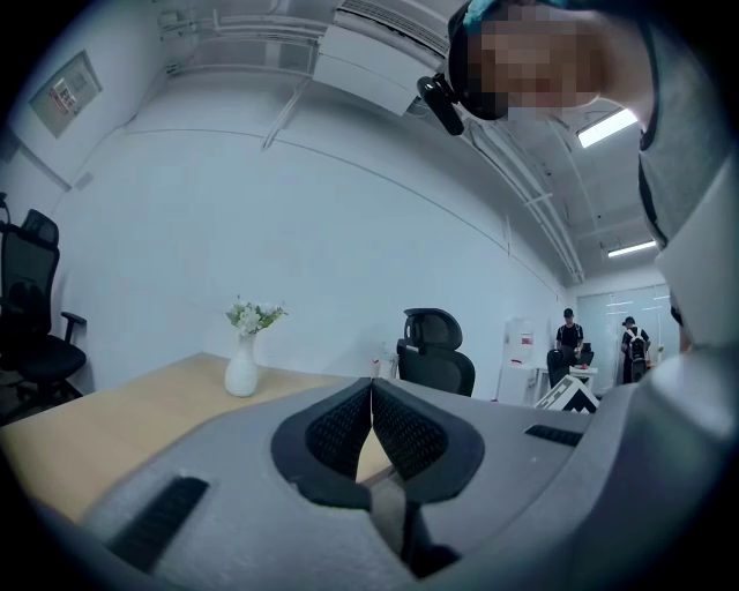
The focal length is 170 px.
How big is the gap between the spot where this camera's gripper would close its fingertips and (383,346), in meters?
0.82

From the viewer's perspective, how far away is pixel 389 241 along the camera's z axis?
3.697 ft

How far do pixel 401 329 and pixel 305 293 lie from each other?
0.61 meters

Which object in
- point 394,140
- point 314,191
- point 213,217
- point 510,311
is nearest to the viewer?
point 213,217

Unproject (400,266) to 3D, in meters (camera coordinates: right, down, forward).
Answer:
(0.206, -0.171, 1.131)

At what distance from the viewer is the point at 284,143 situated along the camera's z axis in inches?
36.83

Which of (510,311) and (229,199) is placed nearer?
(229,199)

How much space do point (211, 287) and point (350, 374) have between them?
2.852 ft

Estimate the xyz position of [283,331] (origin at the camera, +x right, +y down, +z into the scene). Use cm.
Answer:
(-43.3, 20.3, 82.4)

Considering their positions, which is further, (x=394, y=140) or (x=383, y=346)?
(x=394, y=140)

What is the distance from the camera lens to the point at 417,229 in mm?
1237

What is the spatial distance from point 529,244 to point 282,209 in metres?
3.31

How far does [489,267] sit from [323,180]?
5.458 feet

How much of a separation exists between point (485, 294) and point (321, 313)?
146.0 cm

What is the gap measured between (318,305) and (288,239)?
40.0 centimetres

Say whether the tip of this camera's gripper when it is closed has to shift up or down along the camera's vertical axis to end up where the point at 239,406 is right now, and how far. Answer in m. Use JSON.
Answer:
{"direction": "down", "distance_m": 0.267}

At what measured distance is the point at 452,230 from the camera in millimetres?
1395

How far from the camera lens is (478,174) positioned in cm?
181.3

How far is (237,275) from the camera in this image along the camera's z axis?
769 mm

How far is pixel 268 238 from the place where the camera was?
2.785ft

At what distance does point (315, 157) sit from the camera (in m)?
1.01

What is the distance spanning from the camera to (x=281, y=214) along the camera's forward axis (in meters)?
0.89

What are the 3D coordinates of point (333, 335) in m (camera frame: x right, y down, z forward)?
(-0.192, 0.234, 0.914)

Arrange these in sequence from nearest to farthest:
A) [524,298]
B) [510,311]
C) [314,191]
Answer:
[314,191]
[510,311]
[524,298]

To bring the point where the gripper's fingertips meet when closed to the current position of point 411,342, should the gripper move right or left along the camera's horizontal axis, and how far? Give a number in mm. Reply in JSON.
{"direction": "right", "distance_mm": 177}

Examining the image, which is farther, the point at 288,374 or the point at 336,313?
the point at 336,313

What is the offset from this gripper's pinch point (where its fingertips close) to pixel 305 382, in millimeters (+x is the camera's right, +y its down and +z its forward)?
(-287, 347, 583)
